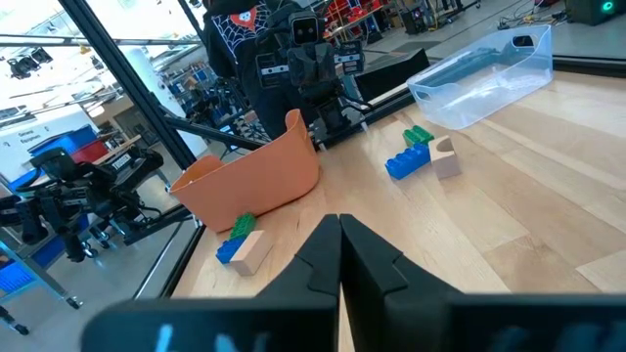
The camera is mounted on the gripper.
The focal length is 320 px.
To avoid the blue block @ <409, 160>, does the gripper go right or left?

left

is the pale tan wooden block @ <248, 257> on the right of the claw?

no

To put the blue block @ <409, 160> at the pale tan wooden block @ <248, 257>, which way in the frame must it move? Answer with up or down.

down

